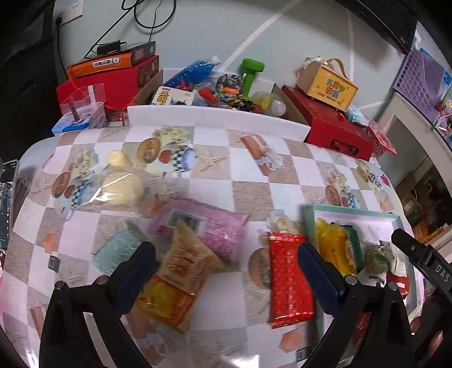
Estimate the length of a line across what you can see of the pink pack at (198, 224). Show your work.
Real size: about 9.7 cm
Endpoints: (160, 211), (243, 239)
Size in pixels = sqrt((243 - 160)^2 + (239 - 211)^2) = 88 px
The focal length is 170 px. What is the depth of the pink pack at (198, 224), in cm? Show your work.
Depth = focal length * real size / size in pixels = 170 * 9.7 / 88 = 18.7 cm
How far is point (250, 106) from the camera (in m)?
0.459
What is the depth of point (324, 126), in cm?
40.0
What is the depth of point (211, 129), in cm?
31.0
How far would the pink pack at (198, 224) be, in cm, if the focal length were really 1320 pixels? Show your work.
Depth = focal length * real size / size in pixels = 1320 * 9.7 / 88 = 145.5 cm
